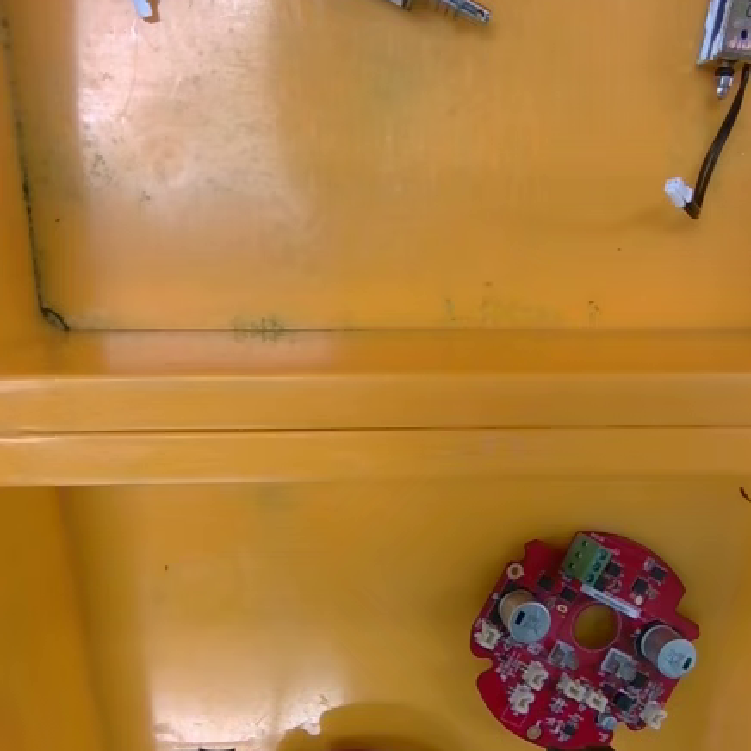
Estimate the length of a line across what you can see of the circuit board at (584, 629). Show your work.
Actual size ~ 9.2 cm
Opposite edges: (539, 745), (621, 539)
Size in the image = sqrt((621 - 539)**2 + (745 - 539)**2) = 222 px
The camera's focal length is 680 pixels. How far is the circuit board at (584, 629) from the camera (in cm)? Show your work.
Distance = focal length * actual size / size in the image = 680 * 9.2 / 222 = 28.2 cm
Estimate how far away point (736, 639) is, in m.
0.28
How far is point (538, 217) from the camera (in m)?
0.23
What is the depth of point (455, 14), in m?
0.21
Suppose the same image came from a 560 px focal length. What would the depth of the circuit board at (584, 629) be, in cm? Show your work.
Distance = focal length * actual size / size in the image = 560 * 9.2 / 222 = 23.2 cm
